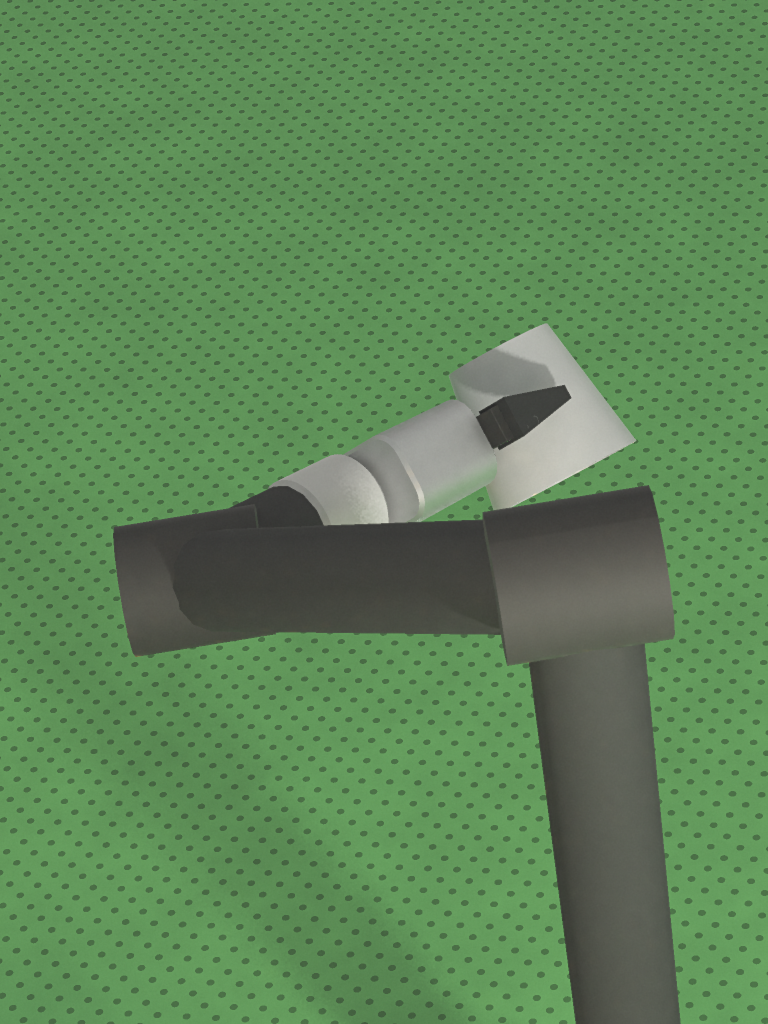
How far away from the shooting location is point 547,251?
2.664 metres

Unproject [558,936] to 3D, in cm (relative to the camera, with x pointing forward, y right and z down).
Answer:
(214.6, 10.6, 25.8)

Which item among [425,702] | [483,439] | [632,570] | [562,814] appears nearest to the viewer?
[632,570]

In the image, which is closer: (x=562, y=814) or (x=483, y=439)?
(x=562, y=814)

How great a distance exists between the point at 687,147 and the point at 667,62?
0.119 metres

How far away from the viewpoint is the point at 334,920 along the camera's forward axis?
2179 millimetres

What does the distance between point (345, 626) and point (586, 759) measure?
14.8cm

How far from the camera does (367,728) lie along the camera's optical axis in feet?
7.553

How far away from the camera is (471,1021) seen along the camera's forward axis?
82.84 inches

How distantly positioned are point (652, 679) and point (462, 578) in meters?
0.785

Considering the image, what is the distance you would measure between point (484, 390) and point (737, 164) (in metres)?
0.857

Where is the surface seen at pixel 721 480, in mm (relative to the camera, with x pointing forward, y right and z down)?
(2443, 233, -22)

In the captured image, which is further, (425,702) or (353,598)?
(425,702)

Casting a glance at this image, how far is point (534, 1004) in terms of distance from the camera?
6.916ft

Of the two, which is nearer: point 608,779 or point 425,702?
point 608,779

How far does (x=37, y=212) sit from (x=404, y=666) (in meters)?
0.626

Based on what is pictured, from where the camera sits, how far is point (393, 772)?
7.444ft

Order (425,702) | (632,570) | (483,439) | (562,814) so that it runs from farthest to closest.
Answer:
(425,702), (483,439), (562,814), (632,570)

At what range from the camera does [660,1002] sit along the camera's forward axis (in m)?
1.690

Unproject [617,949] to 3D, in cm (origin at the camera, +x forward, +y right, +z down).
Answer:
(165.0, 10.9, 20.4)

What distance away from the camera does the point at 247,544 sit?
1.703 meters

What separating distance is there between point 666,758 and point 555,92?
75.5cm

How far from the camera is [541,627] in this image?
58.26 inches
